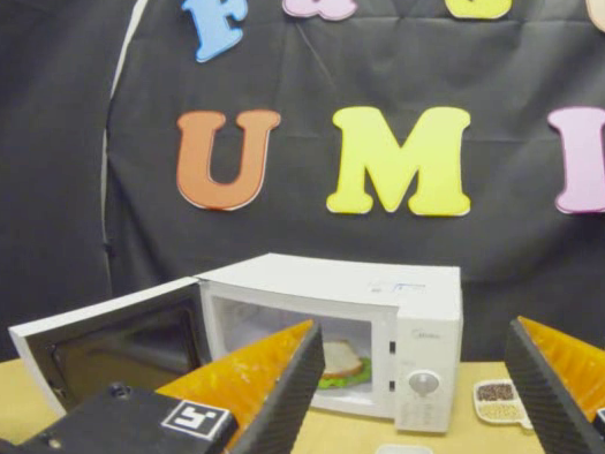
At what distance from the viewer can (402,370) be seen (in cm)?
44.7

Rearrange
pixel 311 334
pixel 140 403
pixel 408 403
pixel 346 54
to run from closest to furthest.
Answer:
pixel 140 403 < pixel 311 334 < pixel 408 403 < pixel 346 54

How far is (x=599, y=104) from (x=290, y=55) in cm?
84.6

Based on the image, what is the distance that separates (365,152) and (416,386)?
2.118 ft

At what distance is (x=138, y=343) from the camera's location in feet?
1.498

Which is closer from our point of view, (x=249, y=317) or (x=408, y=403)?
(x=408, y=403)

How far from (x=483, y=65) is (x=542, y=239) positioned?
20.60 inches

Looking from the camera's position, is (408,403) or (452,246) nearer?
(408,403)

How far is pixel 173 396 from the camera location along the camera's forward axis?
91mm

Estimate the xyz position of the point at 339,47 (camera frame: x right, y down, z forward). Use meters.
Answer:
(0.077, -0.549, 0.892)

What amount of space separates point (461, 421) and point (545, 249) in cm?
50.1

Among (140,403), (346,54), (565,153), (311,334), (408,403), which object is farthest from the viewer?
(346,54)

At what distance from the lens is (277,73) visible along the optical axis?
0.933 m

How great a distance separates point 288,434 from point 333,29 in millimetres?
1051

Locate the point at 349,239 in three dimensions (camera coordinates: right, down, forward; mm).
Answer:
(116, 35, 910)

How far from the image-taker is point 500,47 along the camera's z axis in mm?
734

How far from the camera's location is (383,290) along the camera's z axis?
1.748 feet

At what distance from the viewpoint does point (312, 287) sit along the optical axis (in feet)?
1.845

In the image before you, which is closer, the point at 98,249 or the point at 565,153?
the point at 565,153

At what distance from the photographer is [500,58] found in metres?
0.740

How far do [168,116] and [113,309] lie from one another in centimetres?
72.3

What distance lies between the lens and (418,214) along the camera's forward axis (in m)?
0.849

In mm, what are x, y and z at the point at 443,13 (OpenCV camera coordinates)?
(350, -661, 789)
